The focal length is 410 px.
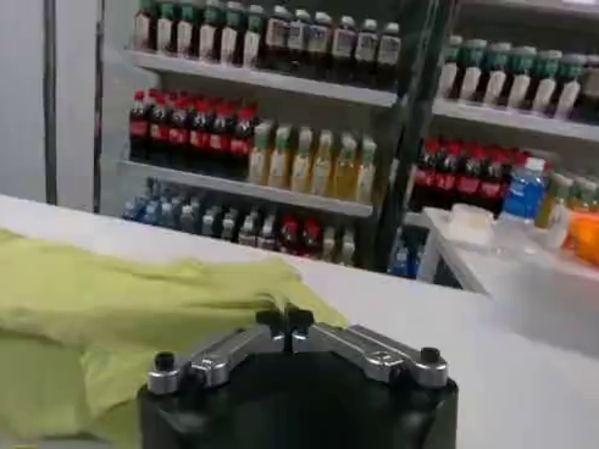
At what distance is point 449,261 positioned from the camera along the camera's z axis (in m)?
0.87

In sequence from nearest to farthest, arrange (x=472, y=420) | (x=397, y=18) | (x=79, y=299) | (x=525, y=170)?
(x=472, y=420)
(x=79, y=299)
(x=525, y=170)
(x=397, y=18)

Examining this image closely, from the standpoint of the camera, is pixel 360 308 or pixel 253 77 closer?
pixel 360 308

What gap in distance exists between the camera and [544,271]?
0.83 meters

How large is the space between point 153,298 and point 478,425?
1.155 feet

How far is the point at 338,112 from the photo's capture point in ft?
5.30

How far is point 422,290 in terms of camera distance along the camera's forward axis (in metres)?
0.62

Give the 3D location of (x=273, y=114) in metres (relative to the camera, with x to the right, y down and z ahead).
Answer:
(-0.106, -0.441, 1.622)

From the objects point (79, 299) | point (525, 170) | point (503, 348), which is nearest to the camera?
point (79, 299)

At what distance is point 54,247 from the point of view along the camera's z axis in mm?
525

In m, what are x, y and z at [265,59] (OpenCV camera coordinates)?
(-0.113, -0.536, 1.316)

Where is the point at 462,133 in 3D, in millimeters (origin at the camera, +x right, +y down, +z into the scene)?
(593, -331, 1515)

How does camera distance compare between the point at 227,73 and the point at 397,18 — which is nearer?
the point at 227,73

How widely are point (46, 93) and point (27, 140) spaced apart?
27.7cm

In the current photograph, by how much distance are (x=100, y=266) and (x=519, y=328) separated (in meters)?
0.56

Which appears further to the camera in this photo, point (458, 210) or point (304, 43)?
point (304, 43)

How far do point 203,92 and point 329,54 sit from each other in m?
0.57

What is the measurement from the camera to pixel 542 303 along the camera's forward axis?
66.1 centimetres

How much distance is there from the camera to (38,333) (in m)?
0.34

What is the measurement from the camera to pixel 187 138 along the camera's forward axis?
1345 millimetres

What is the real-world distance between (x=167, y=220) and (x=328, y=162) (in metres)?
0.59

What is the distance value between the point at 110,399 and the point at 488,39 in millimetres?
1568

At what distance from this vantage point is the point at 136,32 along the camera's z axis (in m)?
1.30
